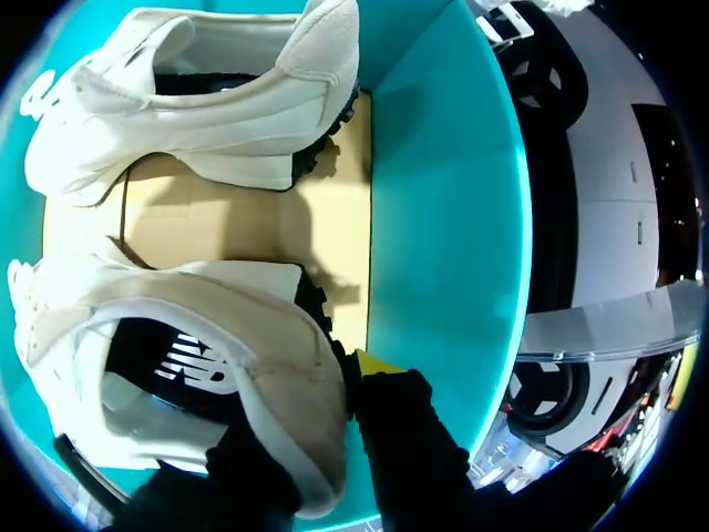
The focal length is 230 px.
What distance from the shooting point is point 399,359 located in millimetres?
149

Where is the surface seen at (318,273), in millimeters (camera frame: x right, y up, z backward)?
(-20, -7, -180)

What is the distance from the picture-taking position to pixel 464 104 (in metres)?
0.086

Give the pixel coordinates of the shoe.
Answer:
(221, 333)

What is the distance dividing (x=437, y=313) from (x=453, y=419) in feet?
0.200

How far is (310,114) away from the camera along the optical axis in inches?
3.66

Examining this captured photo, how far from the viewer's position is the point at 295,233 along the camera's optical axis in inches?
6.75

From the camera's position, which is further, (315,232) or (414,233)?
(315,232)

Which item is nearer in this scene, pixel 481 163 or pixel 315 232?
pixel 481 163

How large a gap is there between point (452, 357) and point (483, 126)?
0.112 meters

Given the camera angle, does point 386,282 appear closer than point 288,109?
No

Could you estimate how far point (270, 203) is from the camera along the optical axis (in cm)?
16.3

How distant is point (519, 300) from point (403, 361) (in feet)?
0.305

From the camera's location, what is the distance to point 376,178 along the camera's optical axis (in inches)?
7.14

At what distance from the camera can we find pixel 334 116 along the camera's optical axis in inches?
4.09

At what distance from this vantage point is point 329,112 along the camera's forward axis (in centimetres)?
9.8

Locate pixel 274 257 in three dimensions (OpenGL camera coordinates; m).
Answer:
(-0.052, 0.005, -0.168)

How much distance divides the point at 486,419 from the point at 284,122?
167 mm
